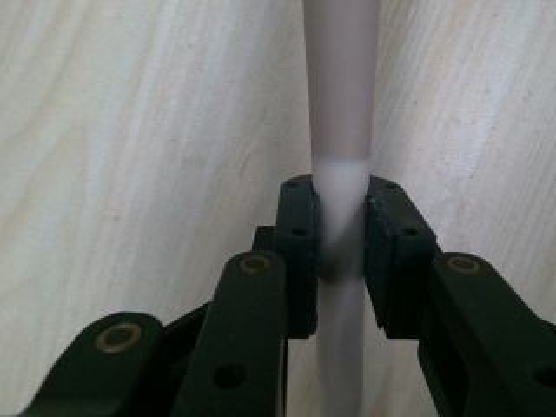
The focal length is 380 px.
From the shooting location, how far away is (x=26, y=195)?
14.1cm

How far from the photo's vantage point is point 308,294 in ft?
0.27

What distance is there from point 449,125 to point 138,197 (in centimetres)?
11.1

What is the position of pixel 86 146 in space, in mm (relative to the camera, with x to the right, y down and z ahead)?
(-67, -22, 138)

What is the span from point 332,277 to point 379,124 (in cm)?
5.9

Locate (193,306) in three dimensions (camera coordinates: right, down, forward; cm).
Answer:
(-2.9, 3.5, 13.7)

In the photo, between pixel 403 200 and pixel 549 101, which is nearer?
pixel 403 200

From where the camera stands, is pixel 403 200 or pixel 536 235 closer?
pixel 403 200

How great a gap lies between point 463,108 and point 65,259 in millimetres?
149

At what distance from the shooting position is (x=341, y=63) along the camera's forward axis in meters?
0.07

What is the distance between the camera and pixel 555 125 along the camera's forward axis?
0.397 feet

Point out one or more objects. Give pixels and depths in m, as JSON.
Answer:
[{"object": "handle", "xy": [341, 131], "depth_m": 0.081}]

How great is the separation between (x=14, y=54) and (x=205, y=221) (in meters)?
0.09

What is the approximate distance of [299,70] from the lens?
129 millimetres

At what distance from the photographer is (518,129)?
12.2 centimetres

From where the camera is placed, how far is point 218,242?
135 mm

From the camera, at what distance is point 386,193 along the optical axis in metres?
0.09
